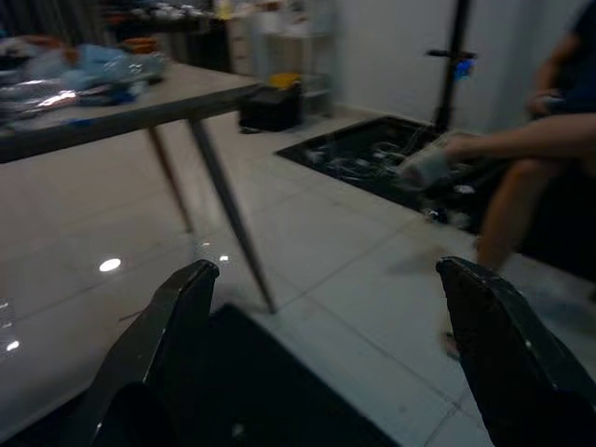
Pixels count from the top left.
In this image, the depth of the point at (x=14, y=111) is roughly 704 mm.
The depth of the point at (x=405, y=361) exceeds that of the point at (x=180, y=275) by 911 mm.
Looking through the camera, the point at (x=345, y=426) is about 865 mm away.
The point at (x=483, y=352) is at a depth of 86 mm.
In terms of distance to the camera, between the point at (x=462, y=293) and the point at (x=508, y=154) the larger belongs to the point at (x=508, y=154).
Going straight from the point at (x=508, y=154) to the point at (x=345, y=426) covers 781 mm.
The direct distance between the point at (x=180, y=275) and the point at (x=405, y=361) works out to 1024 mm.
